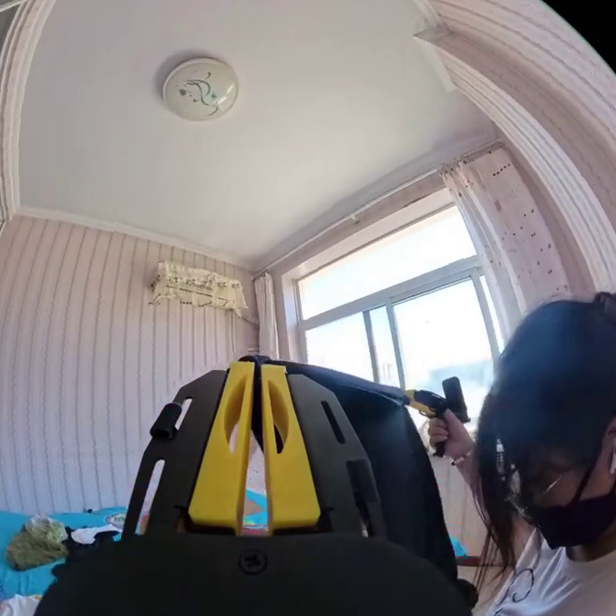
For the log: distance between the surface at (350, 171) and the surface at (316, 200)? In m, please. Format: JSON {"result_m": 0.51}
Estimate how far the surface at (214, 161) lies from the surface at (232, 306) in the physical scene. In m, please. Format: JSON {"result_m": 1.61}
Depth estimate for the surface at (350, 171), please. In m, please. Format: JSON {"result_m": 2.56}
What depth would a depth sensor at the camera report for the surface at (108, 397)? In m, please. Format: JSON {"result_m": 1.69}
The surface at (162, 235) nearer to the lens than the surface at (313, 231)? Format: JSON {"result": true}
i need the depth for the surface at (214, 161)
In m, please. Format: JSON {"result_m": 2.05}
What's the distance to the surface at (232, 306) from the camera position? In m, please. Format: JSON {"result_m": 2.98}
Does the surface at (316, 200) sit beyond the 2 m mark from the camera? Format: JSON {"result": true}
